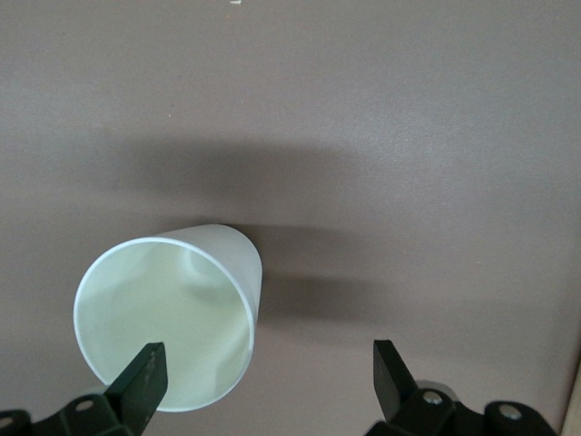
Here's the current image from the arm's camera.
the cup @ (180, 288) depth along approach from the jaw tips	52 mm
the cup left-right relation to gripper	Left
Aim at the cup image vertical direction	Up
